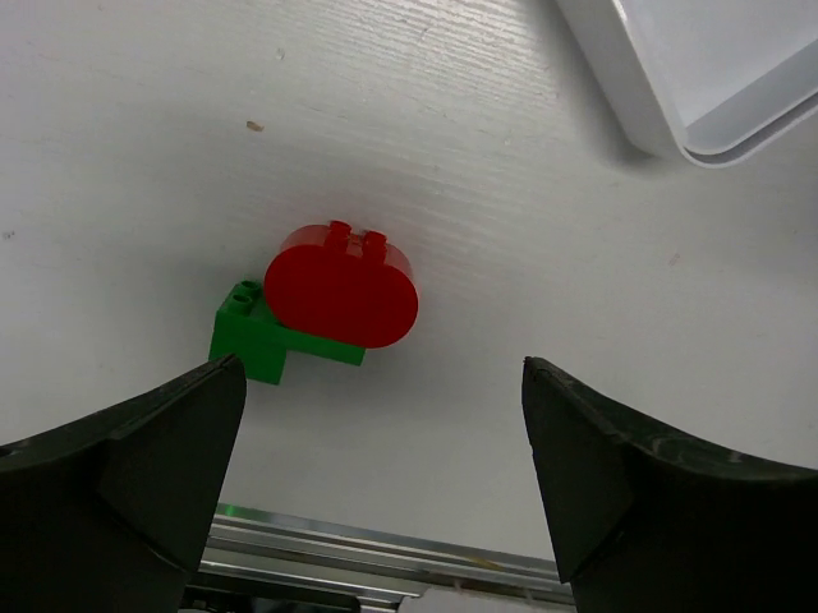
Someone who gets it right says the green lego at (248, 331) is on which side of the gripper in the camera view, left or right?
left
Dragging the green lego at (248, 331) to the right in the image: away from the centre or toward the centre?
toward the centre
